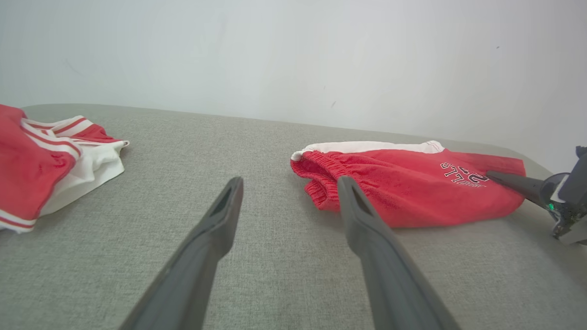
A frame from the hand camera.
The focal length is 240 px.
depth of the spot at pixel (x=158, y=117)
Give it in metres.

0.386 metres

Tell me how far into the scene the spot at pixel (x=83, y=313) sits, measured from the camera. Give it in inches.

5.6 inches

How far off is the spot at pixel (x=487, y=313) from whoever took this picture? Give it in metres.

0.191 metres

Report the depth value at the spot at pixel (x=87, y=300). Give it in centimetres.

14.7 centimetres

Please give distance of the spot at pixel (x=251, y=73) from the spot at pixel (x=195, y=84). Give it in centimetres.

13.0 centimetres

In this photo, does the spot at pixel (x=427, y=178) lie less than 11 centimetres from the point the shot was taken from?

no

